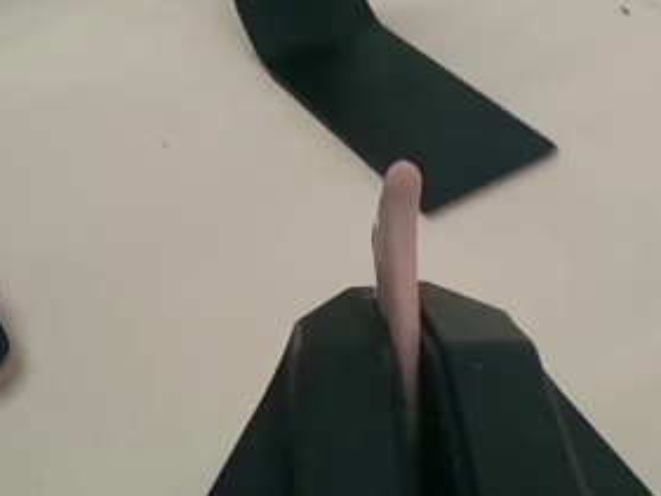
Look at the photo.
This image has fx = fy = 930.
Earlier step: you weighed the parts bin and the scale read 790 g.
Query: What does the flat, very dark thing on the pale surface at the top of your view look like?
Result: A dark strip or band
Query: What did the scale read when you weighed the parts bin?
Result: 790 g
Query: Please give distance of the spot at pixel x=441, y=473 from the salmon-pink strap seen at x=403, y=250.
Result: About 0.024 m.
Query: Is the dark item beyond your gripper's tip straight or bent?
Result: Bent
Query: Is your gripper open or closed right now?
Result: Closed on something pink
